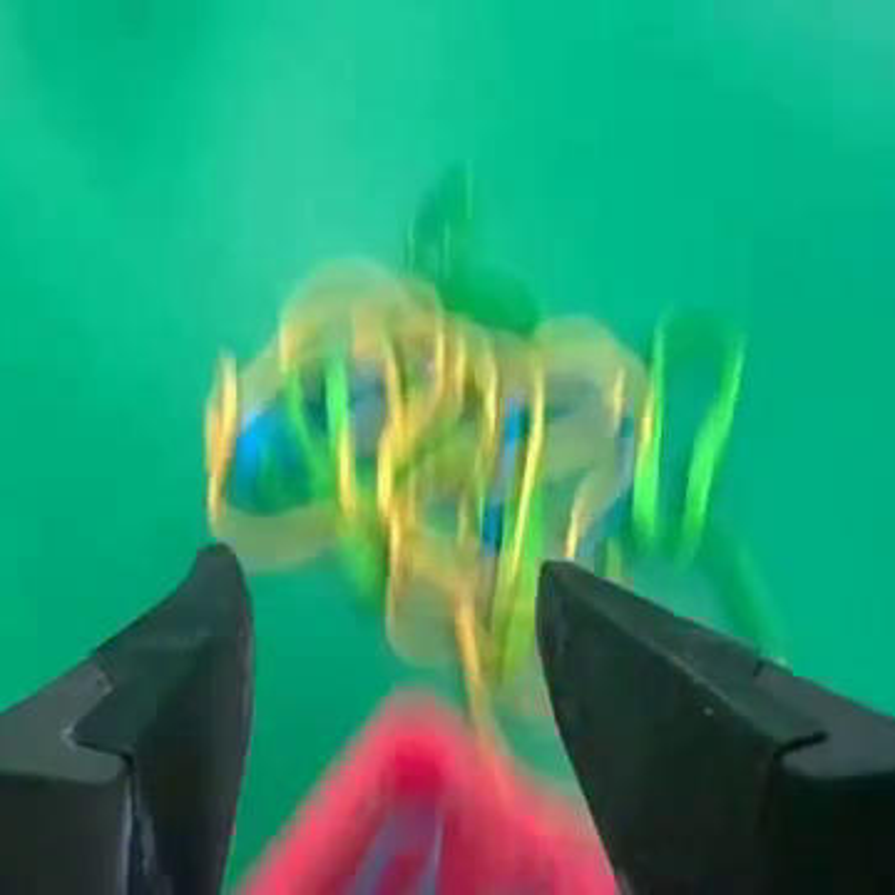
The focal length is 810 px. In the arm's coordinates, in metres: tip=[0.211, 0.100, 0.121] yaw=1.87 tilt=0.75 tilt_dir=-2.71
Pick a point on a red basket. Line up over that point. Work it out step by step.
Red basket: pixel (411, 774)
Spot straight below the gripper: (422, 683)
Gap right in the picture ≈ -0.003 m
Gap up in the picture ≈ -0.023 m
Picture right, in the arm's axes = (cos(yaw), sin(yaw)) = (cos(1.87), sin(1.87)) = (-0.295, 0.956)
Picture up, in the arm's axes = (-sin(yaw), cos(yaw)) = (-0.956, -0.295)
Move = gap right × picture right + gap up × picture up = -0.003 × (-0.295, 0.956) + (-0.023) × (-0.956, -0.295) = (0.023, 0.004) m
Goal = tip + move = (0.211, 0.100) + (0.023, 0.004) = (0.234, 0.104) m
Distance to move = √(0.023² + 0.004²) = 0.023 m
Lined up before moving (within 0.02 m)? 0.023 ≥ 0.02, so no
